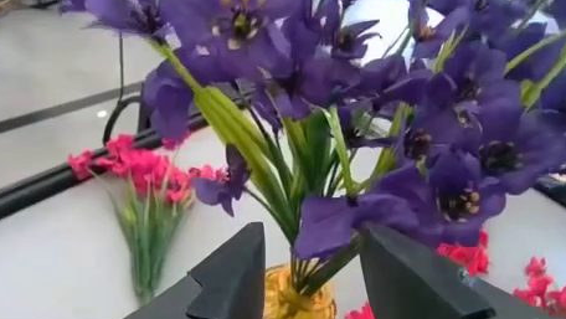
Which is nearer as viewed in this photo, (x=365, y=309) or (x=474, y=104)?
(x=474, y=104)

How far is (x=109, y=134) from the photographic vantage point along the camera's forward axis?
1.61 metres

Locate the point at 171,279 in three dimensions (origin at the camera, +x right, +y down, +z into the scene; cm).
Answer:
(-10.7, 11.6, 38.1)

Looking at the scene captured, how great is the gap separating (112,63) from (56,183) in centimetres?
213.4

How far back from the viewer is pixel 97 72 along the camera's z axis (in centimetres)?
221.9

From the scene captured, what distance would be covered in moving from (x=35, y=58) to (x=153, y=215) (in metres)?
2.19

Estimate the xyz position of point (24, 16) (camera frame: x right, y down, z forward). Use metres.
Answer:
(-1.576, -0.869, 2.427)

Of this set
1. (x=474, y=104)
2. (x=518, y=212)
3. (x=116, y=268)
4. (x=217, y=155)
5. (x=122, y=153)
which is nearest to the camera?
(x=474, y=104)

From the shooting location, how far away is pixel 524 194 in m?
0.73

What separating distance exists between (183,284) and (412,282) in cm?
4.2

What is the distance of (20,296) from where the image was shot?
1.062 feet

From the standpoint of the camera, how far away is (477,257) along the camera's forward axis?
479 millimetres

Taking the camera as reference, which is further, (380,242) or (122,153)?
(122,153)

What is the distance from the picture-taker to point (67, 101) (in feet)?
6.42

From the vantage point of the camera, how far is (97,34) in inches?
99.41

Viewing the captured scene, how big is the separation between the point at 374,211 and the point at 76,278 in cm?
31.1

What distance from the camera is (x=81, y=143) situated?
5.813 ft

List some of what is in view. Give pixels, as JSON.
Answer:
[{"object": "purple blossoms", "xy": [433, 135]}]
